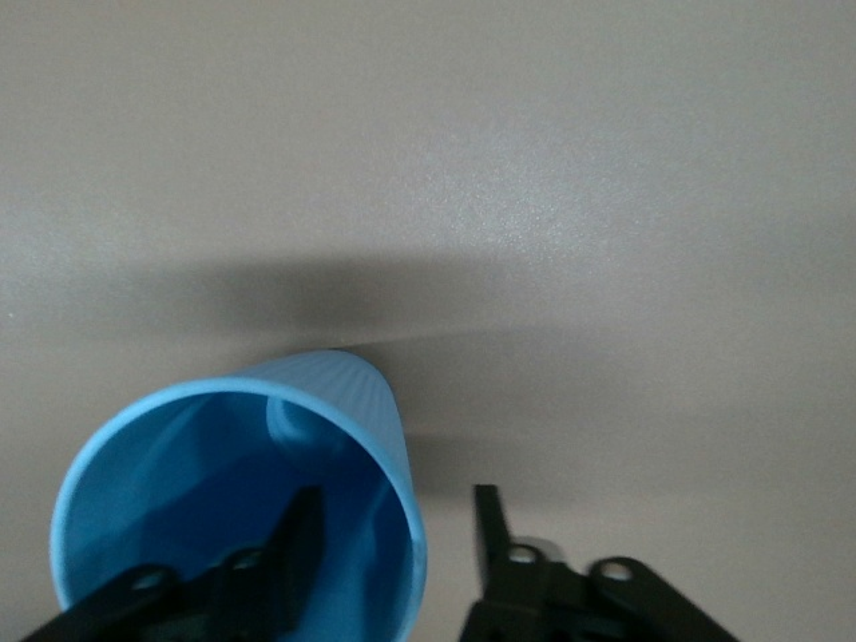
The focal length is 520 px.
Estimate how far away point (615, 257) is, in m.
0.21
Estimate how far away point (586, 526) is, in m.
0.22
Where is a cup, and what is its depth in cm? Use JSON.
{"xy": [185, 480], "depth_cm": 16.3}
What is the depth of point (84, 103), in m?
0.20
